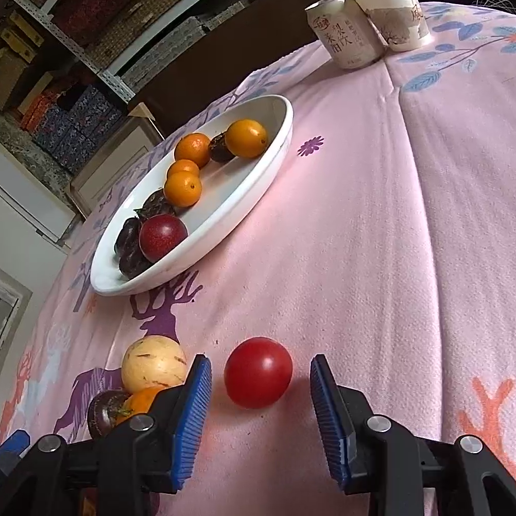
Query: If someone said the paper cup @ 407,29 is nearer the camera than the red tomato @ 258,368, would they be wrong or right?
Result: wrong
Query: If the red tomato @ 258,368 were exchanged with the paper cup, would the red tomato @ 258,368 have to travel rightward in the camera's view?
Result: yes
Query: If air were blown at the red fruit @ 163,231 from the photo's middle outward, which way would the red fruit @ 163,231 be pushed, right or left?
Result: left
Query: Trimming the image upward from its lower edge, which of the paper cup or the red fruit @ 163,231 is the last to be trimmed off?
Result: the paper cup
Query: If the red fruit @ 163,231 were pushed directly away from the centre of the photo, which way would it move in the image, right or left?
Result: left
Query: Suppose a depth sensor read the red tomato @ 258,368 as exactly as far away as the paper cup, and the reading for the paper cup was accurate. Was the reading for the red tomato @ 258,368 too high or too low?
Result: too high
